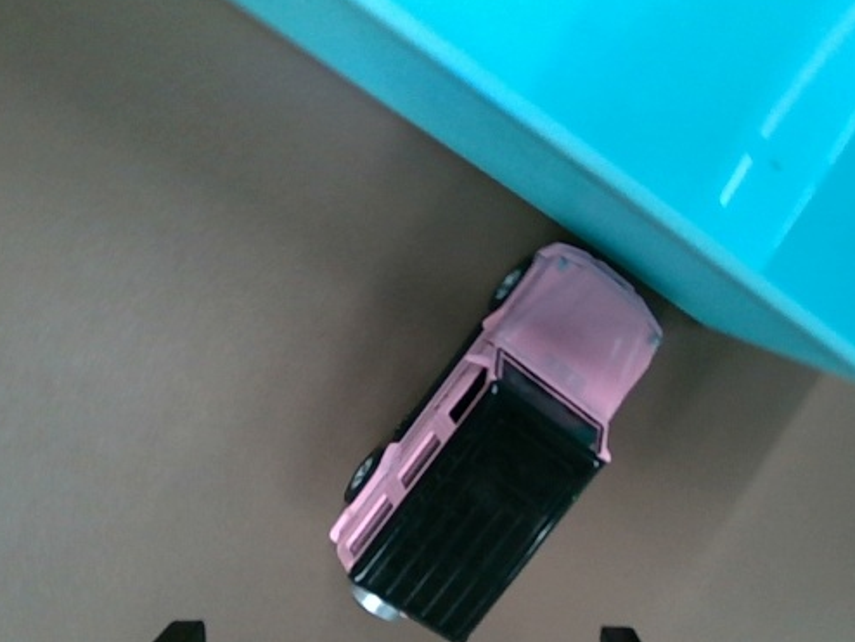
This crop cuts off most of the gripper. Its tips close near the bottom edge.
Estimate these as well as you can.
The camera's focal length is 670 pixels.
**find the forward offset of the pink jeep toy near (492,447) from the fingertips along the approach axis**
3.2 cm

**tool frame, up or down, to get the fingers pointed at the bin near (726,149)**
up

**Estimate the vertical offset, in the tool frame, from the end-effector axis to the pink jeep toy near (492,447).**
up: 4.2 cm

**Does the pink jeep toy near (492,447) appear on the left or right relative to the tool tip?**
right

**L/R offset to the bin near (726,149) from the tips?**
right: 10.4 cm

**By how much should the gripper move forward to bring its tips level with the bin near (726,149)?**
7.6 cm

